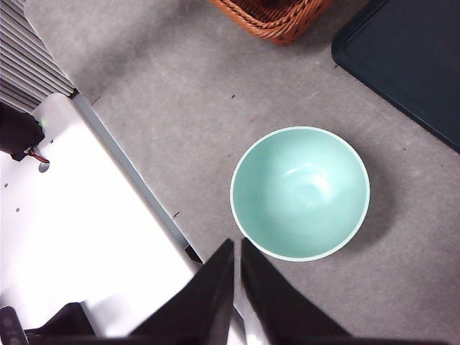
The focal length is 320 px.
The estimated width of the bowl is 11.5 cm.
